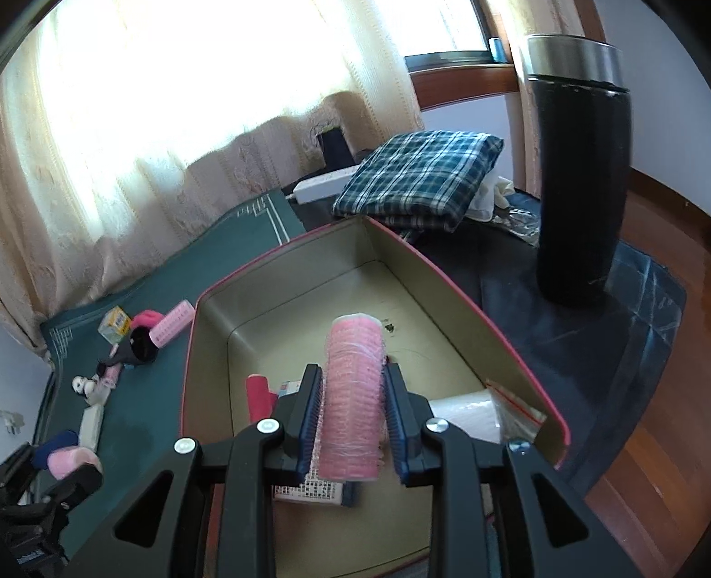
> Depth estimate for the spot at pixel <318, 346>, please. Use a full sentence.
The range from the camera to the spot at pixel <318, 346> is 0.224 m.
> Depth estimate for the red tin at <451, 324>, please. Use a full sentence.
The range from the camera to the red tin at <451, 324> is 0.174 m.
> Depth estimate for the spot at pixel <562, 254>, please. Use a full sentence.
The range from the camera to the spot at pixel <562, 254> is 0.158 m.
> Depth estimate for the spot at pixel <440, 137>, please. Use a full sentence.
The range from the camera to the spot at pixel <440, 137> is 0.305 m.
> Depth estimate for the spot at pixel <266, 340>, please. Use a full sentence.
The range from the camera to the spot at pixel <266, 340> is 0.248 m.
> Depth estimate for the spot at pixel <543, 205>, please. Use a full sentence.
The range from the camera to the spot at pixel <543, 205> is 0.160 m.
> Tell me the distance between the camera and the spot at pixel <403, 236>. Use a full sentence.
From the viewpoint of this photo, the spot at pixel <403, 236> is 0.293 m away.
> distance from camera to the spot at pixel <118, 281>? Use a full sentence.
Measured from the camera, the spot at pixel <118, 281> is 0.492 m away.
